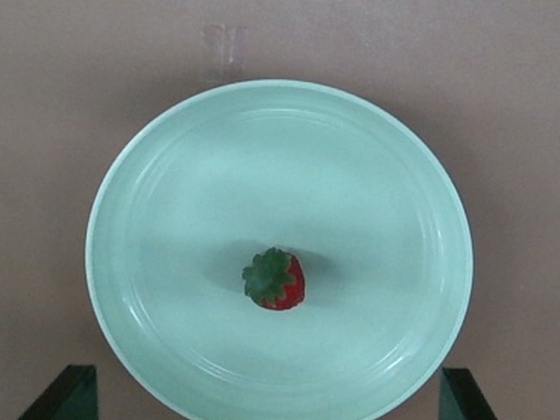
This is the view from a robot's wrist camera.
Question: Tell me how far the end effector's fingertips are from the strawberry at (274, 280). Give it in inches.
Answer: The separation between the fingertips and the strawberry at (274, 280) measures 5.0 in.

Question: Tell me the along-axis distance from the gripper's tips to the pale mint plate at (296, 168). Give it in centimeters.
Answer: The along-axis distance from the fingertips to the pale mint plate at (296, 168) works out to 14.1 cm.

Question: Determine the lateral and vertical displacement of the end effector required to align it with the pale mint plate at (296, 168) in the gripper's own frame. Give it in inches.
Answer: The in-plane displacement from the gripper axis to the pale mint plate at (296, 168) amounts to 0.2 in right and 1.8 in up.

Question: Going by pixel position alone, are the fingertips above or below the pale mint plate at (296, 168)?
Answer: In the image, the fingertips are below the pale mint plate at (296, 168).

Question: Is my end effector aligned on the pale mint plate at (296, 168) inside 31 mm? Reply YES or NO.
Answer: NO

